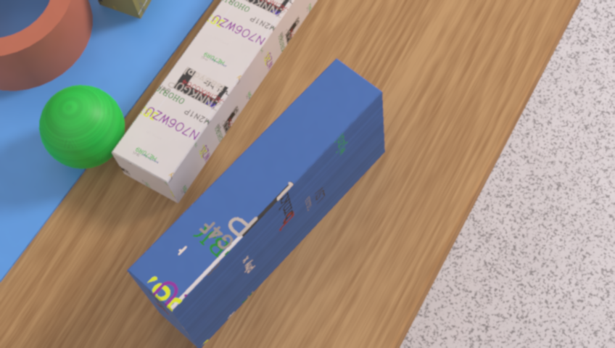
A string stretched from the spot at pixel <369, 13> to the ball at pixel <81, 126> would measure 22.5 cm.
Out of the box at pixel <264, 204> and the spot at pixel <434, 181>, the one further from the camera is the spot at pixel <434, 181>.
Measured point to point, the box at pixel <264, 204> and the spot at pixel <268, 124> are 13.0 cm apart.
